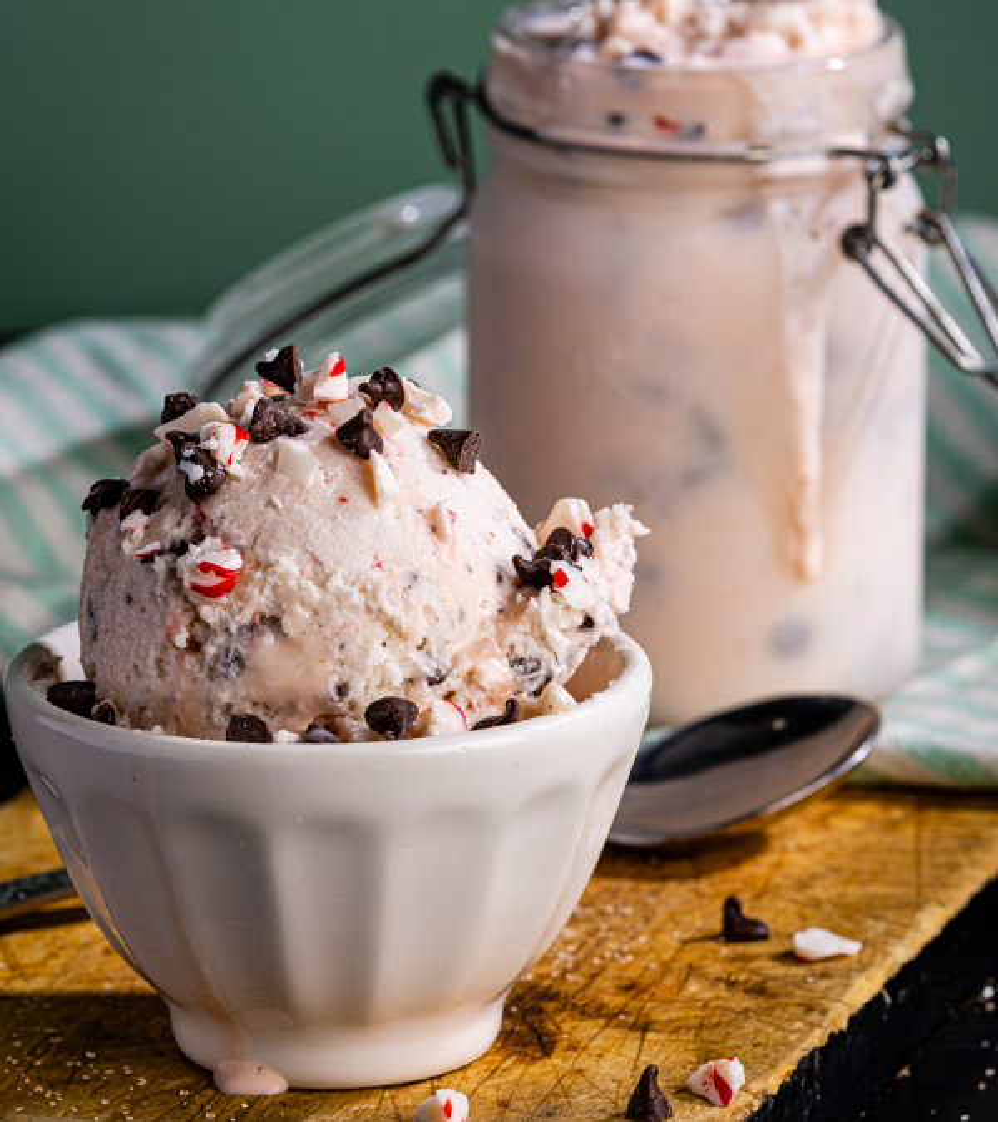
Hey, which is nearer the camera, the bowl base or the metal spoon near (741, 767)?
The bowl base.
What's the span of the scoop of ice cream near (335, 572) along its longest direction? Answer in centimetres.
Approx. 7.8 centimeters.
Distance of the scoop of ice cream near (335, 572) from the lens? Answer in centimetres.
Approx. 40.0 centimeters.
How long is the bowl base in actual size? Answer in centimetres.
Approx. 4.6 centimeters.
